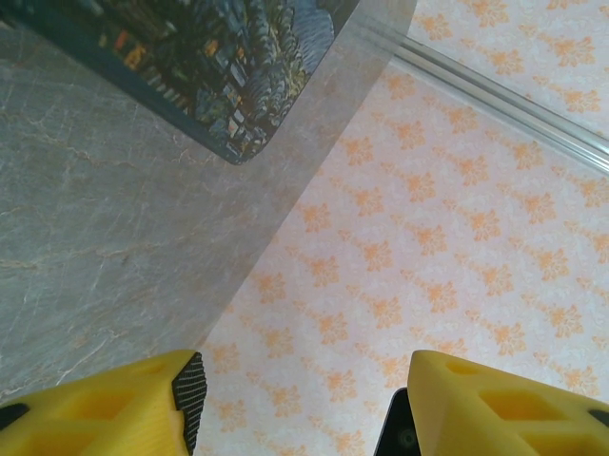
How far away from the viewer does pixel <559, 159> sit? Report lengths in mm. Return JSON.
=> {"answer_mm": 627}
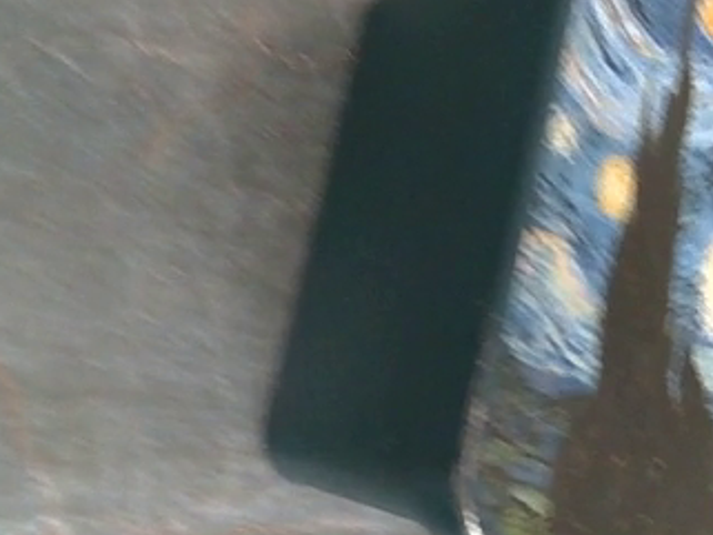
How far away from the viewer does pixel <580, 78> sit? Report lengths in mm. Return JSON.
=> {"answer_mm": 151}
